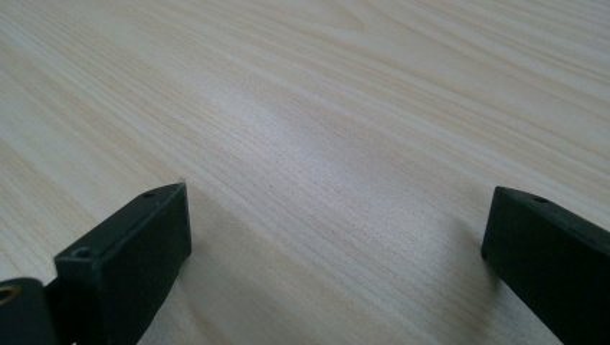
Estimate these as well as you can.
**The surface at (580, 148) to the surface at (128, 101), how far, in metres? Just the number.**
0.175

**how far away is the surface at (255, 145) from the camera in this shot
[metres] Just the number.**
0.116

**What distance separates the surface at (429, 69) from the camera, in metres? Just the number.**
0.134

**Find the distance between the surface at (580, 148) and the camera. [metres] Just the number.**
0.115

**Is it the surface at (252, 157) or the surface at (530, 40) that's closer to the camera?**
surface at (252, 157)

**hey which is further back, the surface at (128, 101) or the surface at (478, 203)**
surface at (128, 101)

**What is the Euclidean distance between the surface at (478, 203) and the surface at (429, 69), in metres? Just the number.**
0.062

